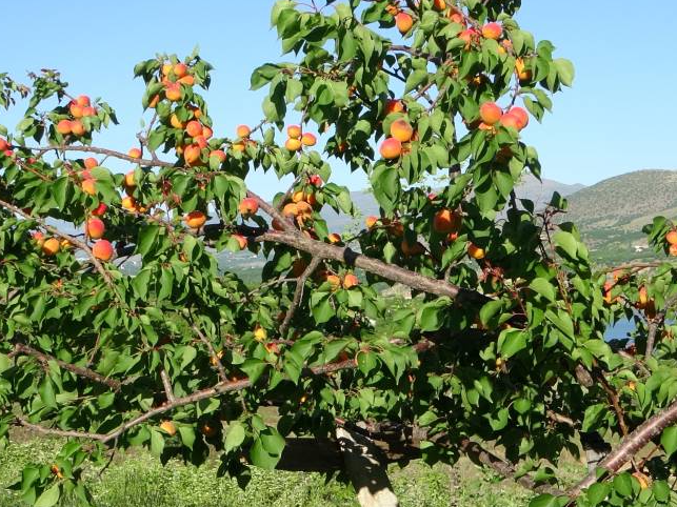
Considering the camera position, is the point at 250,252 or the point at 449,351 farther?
the point at 250,252

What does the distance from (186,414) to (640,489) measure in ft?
5.07

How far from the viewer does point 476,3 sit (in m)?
3.09

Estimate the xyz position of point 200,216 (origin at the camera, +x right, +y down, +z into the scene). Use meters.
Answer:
(-0.51, -0.14, 3.36)

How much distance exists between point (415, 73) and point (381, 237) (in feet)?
4.00

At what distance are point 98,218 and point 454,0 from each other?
156cm

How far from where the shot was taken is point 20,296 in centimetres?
335

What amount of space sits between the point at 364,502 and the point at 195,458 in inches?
58.8

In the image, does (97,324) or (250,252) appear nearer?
(97,324)

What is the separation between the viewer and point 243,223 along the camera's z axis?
12.1ft

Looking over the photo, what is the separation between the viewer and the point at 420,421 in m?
3.68

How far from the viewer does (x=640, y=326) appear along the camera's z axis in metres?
4.17

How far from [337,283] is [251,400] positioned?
2.04 feet

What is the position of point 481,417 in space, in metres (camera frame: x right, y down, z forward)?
(0.56, 0.64, 3.59)

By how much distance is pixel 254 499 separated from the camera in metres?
10.4

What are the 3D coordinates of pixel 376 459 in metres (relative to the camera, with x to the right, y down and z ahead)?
(0.19, 1.05, 4.67)

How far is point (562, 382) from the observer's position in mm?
3568

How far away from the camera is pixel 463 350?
3362 millimetres

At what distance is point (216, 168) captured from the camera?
3497 mm

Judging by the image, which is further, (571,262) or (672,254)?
(672,254)

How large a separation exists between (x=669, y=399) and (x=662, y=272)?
2.78 ft
